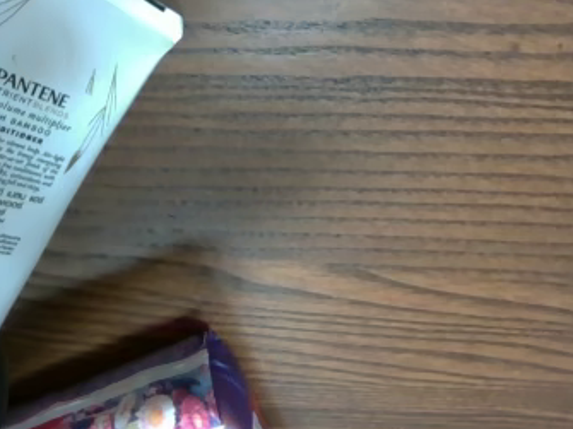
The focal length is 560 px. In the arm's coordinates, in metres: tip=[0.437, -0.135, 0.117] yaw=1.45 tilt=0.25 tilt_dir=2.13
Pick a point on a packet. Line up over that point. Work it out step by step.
Packet: pixel (158, 421)
Spot straight below the gripper: (221, 166)
Error right in the image ≈ -0.027 m
Error up in the image ≈ -0.072 m
Image right, in the arm's axes = (cos(yaw), sin(yaw)) = (cos(1.45), sin(1.45)) = (0.121, 0.993)
Image up, in the arm's axes = (-sin(yaw), cos(yaw)) = (-0.993, 0.121)
Move = error right × image right + error up × image up = -0.027 × (0.121, 0.993) + (-0.072) × (-0.993, 0.121) = (0.068, -0.036) m
Goal = tip + move = (0.437, -0.135) + (0.068, -0.036) = (0.505, -0.171) m
Length of the move = √(0.068² + (-0.036)²) = 0.077 m
Lined up before the move (within 0.02 m)? 0.077 ≥ 0.02, so no
